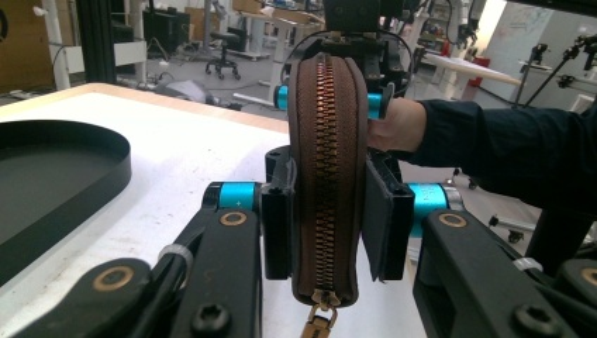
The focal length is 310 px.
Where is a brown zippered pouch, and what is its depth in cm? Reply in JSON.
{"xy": [328, 103], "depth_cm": 9.5}
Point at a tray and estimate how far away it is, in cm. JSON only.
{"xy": [65, 158], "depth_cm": 32.8}
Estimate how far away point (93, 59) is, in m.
1.146
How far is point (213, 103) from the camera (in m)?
2.011
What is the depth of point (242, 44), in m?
3.920
